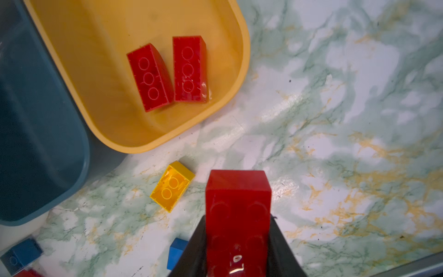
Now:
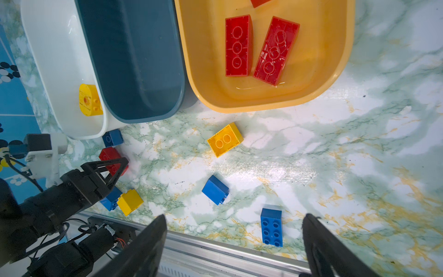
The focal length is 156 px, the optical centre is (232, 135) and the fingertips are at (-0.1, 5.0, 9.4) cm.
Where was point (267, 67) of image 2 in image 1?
[186, 86]
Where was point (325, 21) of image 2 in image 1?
[225, 28]
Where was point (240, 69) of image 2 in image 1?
[159, 99]
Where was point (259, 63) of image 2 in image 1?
[176, 86]
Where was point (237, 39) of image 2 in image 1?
[146, 70]
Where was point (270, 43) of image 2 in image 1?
[180, 62]
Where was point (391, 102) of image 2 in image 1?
[314, 77]
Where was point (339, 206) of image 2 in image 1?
[323, 201]
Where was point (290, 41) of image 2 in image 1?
[199, 54]
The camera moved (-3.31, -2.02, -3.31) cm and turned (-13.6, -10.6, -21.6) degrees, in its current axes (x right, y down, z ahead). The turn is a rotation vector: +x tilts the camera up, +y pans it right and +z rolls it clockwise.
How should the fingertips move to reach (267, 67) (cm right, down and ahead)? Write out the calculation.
Match in image 1: (186, 86)
Lens distortion: small
With the camera's turn undone = (186, 86) rotated by (13.6, 10.6, 21.6) degrees = (242, 34)
Disparity in y = 34 - 67 = -33 px
Pixels from centre = 34 - 135 = -101 px
Depth = (focal length × move down - pixels from centre × move ahead) / disparity = (156 × (-2.02) - (-101) × (-3.31)) / (-33) = (-315.12 - 334.31) / (-33) = -649.43 / (-33) = 19.7 cm
Right of the camera ≈ 4.4 cm
Down from the camera ≈ -8.0 cm
From the fingertips = (right, down, depth) - fingertips = (4.4, -8.0, 19.7) - (-0.1, 5.0, 9.4) = (4.5, -13.0, 10.3) cm
Would closing now pinch that exact spot? no
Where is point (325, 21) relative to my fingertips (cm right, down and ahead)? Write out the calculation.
Match in image 1: (225, 28)
Lens distortion: small
With the camera's turn undone = (225, 28) rotated by (13.6, 10.6, 21.6) degrees = (315, -31)
Disparity in y = -31 - 21 = -52 px
Pixels from centre = -31 - 135 = -166 px
Depth = (focal length × move down - pixels from centre × move ahead) / disparity = (156 × (-2.02) - (-166) × (-3.31)) / (-52) = (-315.12 - 549.46) / (-52) = -864.58 / (-52) = 16.6 cm
Right of the camera ≈ 9.8 cm
Down from the camera ≈ -11.4 cm
From the fingertips = (right, down, depth) - fingertips = (9.8, -11.4, 16.6) - (-0.1, 5.0, 9.4) = (9.9, -16.4, 7.2) cm
Would closing now pinch that exact spot? no
